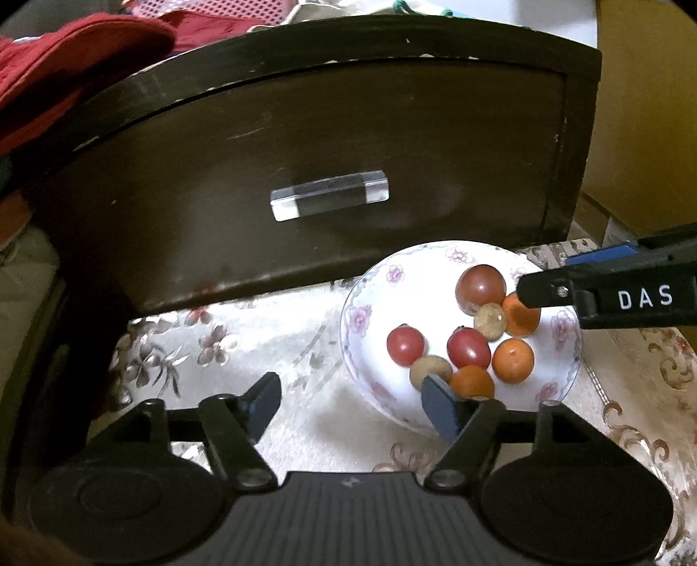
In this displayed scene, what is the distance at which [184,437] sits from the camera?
3.10 inches

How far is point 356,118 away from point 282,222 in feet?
0.339

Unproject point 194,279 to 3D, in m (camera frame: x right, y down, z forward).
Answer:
(-0.144, -0.005, 0.285)

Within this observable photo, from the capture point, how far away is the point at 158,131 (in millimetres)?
193

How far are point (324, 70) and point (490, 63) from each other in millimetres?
127

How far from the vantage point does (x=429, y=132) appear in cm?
23.2

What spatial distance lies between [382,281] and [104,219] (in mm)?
251

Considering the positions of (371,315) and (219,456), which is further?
(371,315)

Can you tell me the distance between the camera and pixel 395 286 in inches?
10.72

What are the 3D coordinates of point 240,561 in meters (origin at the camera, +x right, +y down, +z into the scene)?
(-0.016, 0.041, 0.034)

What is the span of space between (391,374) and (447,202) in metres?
0.158

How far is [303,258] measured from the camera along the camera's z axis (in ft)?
0.964

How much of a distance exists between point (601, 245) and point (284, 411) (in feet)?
2.891

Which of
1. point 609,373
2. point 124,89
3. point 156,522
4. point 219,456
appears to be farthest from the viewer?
point 609,373

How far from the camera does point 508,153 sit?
0.821 feet

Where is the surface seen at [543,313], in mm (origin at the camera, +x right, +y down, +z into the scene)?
(155, 23, 228)

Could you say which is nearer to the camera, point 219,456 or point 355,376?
point 219,456

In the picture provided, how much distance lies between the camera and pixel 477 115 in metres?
0.226

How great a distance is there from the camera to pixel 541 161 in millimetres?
258

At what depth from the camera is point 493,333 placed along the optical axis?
0.210 m

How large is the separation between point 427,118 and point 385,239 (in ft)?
0.380

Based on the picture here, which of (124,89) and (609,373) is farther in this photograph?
(609,373)

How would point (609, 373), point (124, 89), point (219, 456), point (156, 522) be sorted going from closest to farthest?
point (156, 522), point (219, 456), point (124, 89), point (609, 373)
